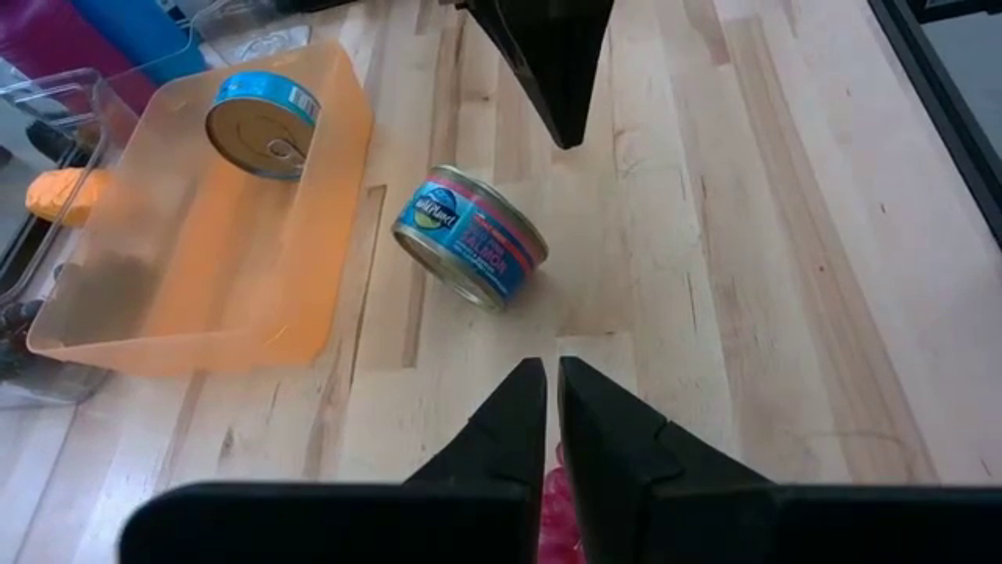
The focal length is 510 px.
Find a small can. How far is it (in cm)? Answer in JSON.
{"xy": [464, 232], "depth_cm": 25.7}
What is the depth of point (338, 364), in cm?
33.0
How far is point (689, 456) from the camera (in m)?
0.064
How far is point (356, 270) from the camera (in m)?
0.365
